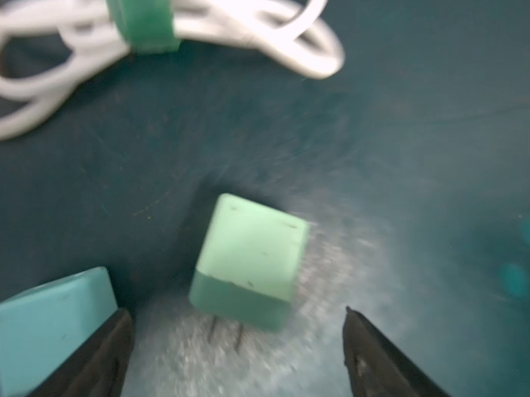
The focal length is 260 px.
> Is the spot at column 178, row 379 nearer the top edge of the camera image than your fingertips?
no
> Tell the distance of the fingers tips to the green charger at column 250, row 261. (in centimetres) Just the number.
2.2
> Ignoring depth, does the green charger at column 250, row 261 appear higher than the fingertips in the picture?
yes
